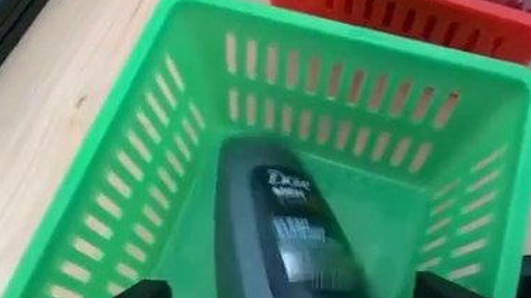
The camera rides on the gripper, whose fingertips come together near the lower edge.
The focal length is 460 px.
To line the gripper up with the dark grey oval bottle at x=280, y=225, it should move 0.2 cm left and 0.9 cm up.
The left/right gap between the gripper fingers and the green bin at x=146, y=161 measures 4.3 cm left.
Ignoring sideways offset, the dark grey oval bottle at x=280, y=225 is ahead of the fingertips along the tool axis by 1.8 cm.
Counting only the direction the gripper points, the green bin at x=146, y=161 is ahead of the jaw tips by 4.7 cm.
